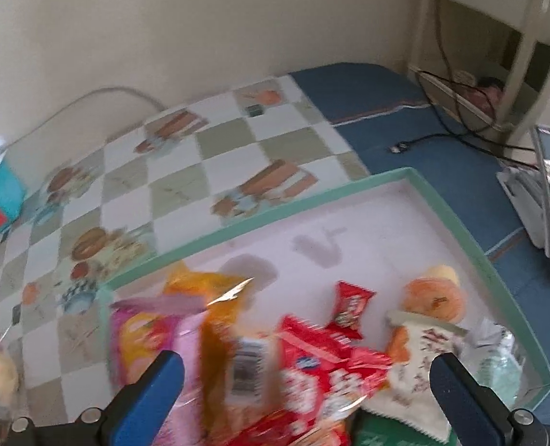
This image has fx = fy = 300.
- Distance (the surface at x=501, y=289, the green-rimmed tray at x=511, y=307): 0.017 meters.
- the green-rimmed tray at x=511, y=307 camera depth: 0.166 meters.
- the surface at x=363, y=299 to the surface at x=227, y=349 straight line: 0.102 meters.
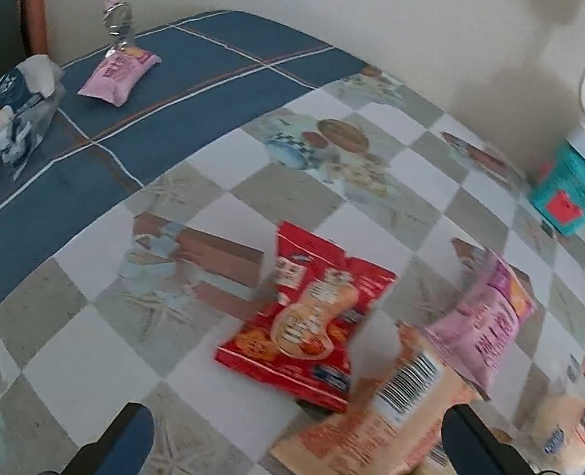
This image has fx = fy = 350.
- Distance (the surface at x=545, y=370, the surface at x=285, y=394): 0.220 meters.
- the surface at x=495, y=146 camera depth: 0.405 meters.
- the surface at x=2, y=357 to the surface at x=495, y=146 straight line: 0.547 meters.
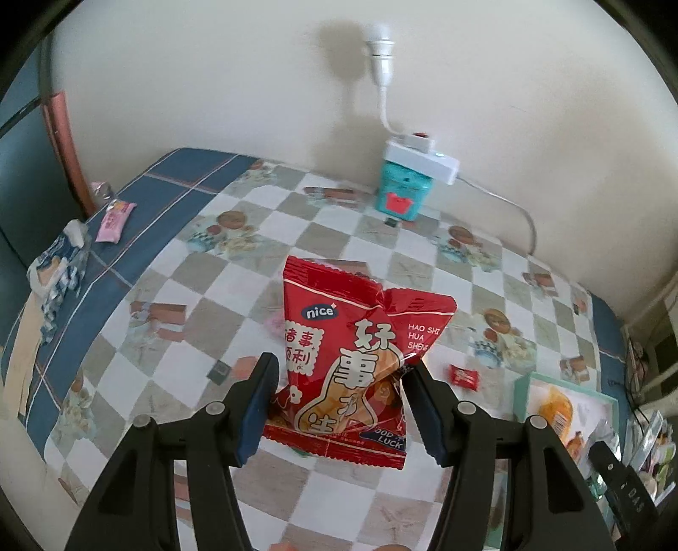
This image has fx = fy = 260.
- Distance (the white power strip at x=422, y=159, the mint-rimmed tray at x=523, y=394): 0.354 meters.
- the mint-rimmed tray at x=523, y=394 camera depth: 0.244 meters.
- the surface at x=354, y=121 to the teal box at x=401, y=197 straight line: 0.162 meters.
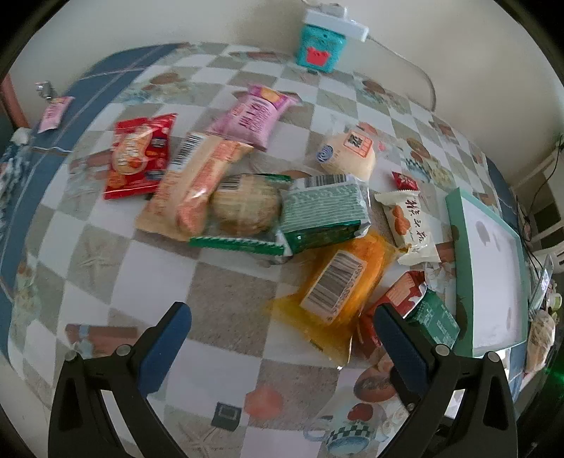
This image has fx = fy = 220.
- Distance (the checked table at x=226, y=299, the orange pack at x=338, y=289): 0.083 meters.
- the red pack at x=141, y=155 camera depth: 0.154 meters.
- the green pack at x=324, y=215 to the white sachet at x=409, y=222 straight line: 0.110 meters.
